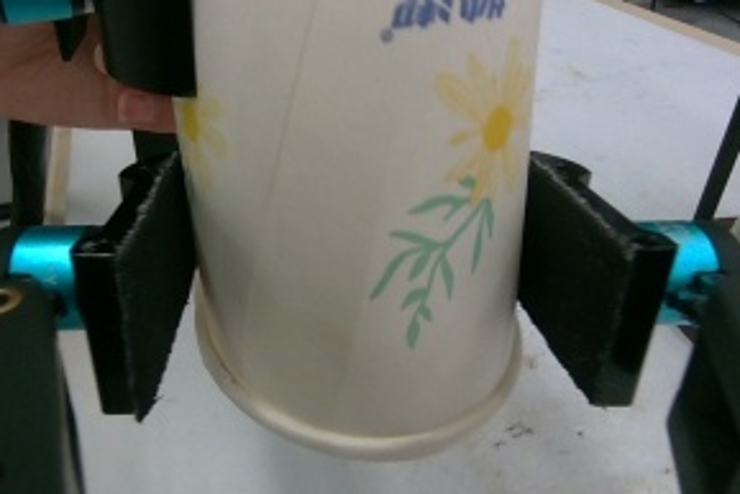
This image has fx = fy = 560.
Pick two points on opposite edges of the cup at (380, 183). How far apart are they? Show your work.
Actual size ≈ 5.4 cm
Endpoints: (187, 175), (525, 189)
Size in the image = √((525 - 187)² + (189 - 175)²) = 338 px
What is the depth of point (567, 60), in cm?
44.7
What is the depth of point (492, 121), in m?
0.078
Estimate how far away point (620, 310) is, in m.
0.077
